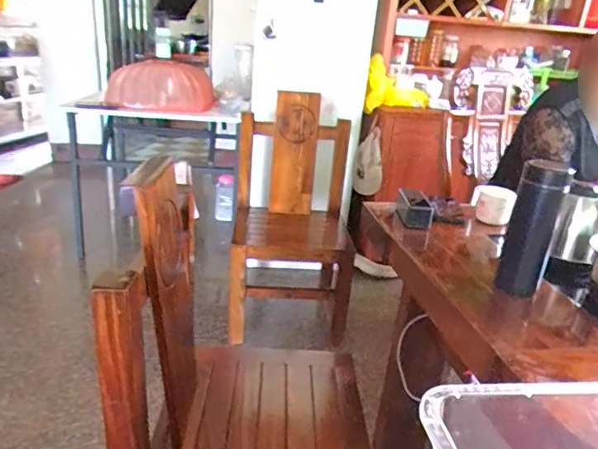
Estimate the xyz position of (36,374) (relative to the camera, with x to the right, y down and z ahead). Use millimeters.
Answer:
(-866, 494, 1583)

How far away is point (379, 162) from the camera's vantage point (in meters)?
2.27

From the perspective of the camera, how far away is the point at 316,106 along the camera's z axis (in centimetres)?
197.3

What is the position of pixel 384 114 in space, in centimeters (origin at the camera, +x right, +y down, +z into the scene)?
(40.0, -51.1, 227.5)

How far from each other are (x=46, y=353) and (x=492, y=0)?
97.27 inches

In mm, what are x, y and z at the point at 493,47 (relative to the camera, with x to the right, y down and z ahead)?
(1041, -949, 2631)

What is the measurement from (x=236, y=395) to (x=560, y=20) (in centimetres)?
246.5

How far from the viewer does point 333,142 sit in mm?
2019

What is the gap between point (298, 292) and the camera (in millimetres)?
1878

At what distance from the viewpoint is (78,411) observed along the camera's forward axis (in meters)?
1.43

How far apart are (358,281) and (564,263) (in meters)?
1.51

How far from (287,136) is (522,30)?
1.46m

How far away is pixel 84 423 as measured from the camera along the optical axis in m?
1.39

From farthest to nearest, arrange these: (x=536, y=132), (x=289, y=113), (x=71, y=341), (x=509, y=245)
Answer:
(x=289, y=113) > (x=71, y=341) > (x=536, y=132) > (x=509, y=245)

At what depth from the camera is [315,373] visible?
1077 mm

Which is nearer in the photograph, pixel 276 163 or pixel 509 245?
pixel 509 245

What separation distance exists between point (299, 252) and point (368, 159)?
0.77 m

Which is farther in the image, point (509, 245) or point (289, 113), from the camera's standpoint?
point (289, 113)

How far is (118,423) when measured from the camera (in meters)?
0.65

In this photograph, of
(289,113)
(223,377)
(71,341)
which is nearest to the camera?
(223,377)

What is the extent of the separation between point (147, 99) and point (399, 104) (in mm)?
1153

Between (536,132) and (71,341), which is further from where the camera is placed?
(71,341)

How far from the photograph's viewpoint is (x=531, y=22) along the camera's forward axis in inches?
96.33
